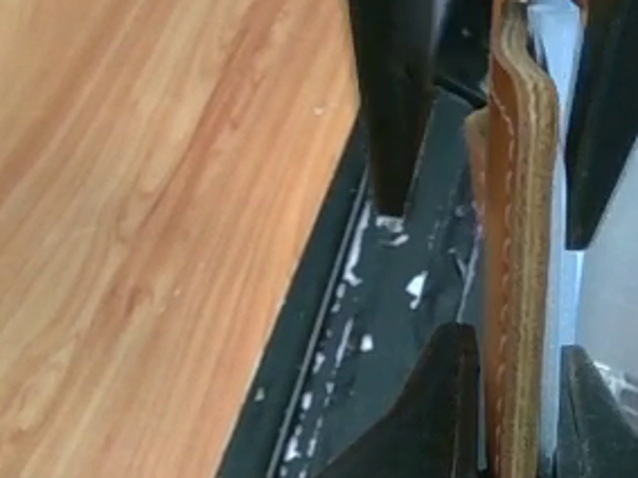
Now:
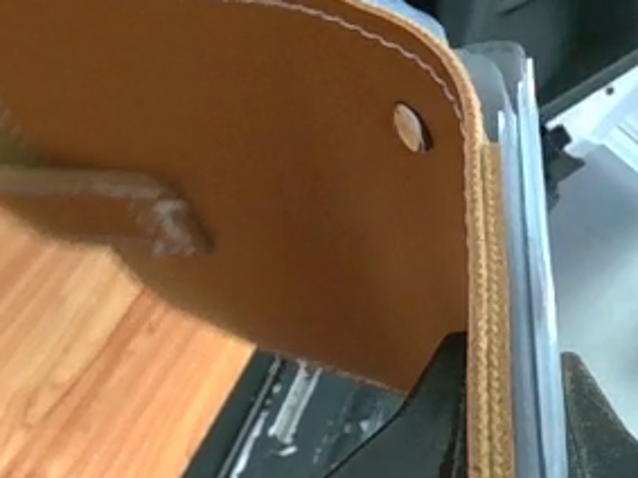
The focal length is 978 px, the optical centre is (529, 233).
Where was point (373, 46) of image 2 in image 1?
moved
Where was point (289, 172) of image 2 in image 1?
moved
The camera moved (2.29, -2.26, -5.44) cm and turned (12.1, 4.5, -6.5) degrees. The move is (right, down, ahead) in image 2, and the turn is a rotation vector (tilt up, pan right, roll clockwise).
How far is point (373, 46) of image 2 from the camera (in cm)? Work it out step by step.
Match in image 1: it moved, so can't triangulate
Estimated depth: about 10.7 cm
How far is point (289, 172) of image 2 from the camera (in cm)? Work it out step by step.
Match in image 1: it moved, so can't triangulate
Estimated depth: about 13.1 cm
